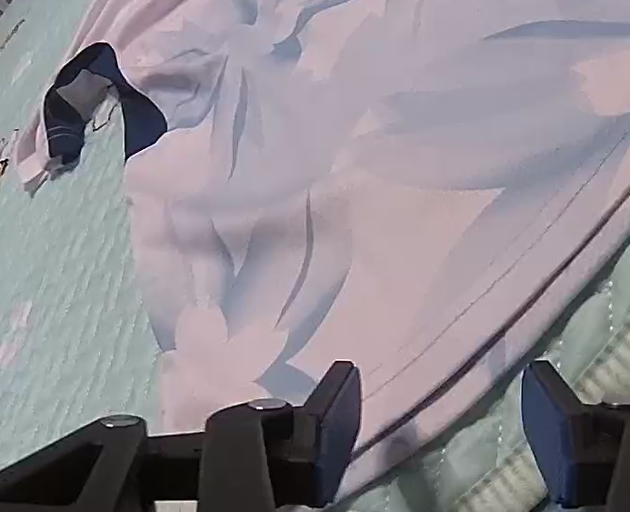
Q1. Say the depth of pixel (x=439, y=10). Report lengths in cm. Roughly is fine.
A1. 24 cm.

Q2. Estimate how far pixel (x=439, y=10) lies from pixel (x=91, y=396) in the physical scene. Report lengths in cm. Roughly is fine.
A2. 23 cm.

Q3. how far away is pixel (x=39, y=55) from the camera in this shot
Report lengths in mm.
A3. 784 mm.

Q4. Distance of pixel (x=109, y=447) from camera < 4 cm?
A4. No.

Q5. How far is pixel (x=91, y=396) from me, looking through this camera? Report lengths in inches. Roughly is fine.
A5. 12 in.

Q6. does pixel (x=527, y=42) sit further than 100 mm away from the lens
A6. Yes.

